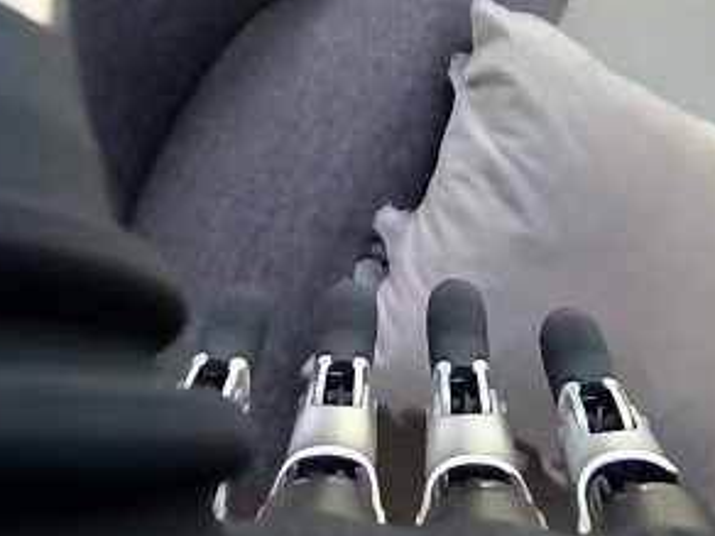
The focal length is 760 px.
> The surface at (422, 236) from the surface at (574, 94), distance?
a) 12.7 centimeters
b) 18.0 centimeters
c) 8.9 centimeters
b)
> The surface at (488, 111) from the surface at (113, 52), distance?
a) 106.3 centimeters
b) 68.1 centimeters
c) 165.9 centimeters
b)
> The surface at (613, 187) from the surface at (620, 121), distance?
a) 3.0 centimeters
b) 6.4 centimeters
b)
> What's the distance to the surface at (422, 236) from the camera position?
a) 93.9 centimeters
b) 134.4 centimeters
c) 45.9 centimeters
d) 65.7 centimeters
d)
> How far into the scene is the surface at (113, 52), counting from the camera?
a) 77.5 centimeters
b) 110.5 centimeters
b)
